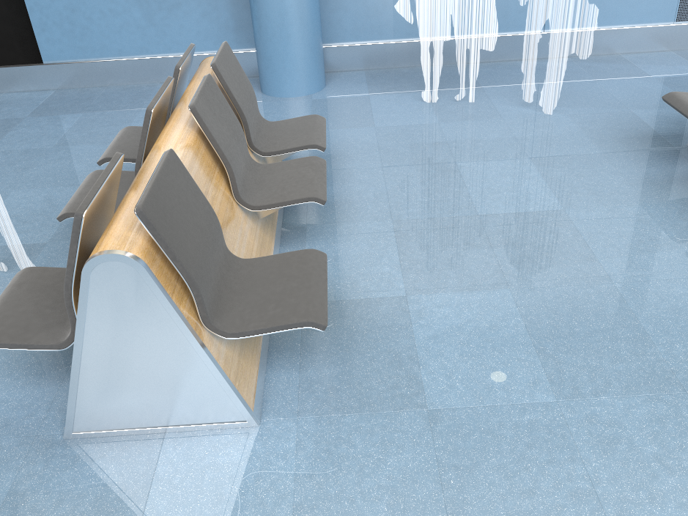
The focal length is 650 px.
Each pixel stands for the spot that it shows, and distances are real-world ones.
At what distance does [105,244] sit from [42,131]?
12.3ft

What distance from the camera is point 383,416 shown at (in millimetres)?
2440

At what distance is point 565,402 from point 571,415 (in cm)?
7

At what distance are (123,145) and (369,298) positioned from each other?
1806 mm

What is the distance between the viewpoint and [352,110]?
5.29m

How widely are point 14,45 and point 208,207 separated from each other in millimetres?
5048

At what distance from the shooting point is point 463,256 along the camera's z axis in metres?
3.34

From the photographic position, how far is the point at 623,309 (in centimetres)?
289

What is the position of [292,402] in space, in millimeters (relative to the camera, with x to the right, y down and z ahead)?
(-199, 562, 2531)

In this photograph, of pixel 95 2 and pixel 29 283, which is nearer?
pixel 29 283

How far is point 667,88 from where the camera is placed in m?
5.31

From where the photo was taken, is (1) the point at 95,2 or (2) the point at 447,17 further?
(1) the point at 95,2

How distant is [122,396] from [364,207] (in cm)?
194

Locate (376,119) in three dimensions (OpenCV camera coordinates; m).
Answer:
(0.25, -1.08, 5.08)

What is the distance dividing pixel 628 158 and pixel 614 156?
87 millimetres

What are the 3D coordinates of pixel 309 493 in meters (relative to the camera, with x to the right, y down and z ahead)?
(-0.11, 0.78, 2.17)

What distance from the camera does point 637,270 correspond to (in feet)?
10.3

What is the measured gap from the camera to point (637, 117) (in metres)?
4.81

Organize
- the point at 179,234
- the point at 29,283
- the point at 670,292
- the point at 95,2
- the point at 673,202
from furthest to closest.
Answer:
1. the point at 95,2
2. the point at 673,202
3. the point at 670,292
4. the point at 29,283
5. the point at 179,234

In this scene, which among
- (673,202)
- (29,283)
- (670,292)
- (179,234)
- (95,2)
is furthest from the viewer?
(95,2)

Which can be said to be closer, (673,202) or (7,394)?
(7,394)

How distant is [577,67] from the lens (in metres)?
5.91

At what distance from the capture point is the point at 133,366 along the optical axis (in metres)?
2.27
